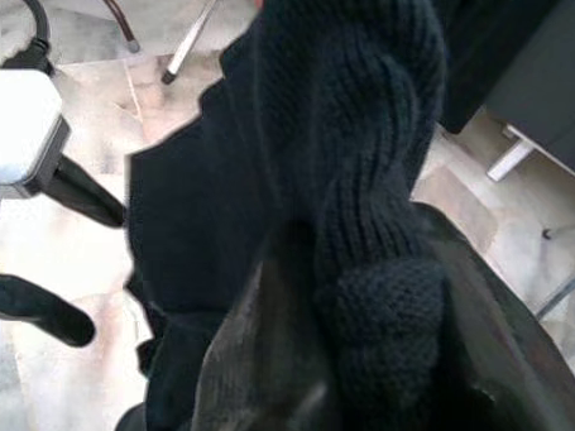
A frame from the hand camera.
how far is it the surface at [568, 319] to the surface at [568, 153]
In feet, please.
Answer: 1.3 feet
distance from camera to the surface at [509, 157] in feet?
Answer: 4.4 feet
how much further is the surface at [568, 153] than the surface at [10, 425] from the cam
In feet, please.
Answer: 1.4 feet
what depth is the surface at [358, 248] at
In feet, please.
Answer: 0.2 feet
What depth does the camera see the surface at [568, 319] at in feet?
Answer: 4.1 feet
In this picture, how far from the camera is the surface at [561, 163] in feet?
Answer: 4.1 feet
